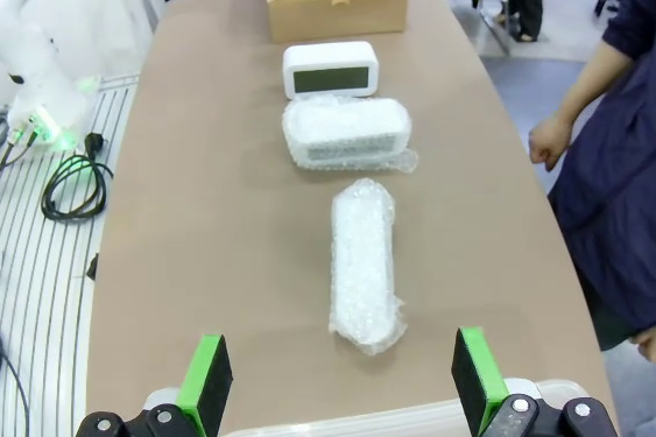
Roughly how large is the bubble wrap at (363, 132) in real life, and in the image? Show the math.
Actual size ≈ 15.0 cm
Opposite edges: (283, 130), (409, 134)
Size in pixels = √((409 - 283)² + (134 - 130)²) = 126 px
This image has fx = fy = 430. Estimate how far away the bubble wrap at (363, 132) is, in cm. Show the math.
Distance from the camera = focal length · actual size / size in pixels = 430 · 15.0 / 126 = 51.2 cm
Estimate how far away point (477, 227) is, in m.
0.506
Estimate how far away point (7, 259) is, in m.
0.639
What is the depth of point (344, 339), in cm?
43.8
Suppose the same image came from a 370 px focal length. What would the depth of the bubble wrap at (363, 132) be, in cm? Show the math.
Distance from the camera = focal length · actual size / size in pixels = 370 · 15.0 / 126 = 44.0 cm
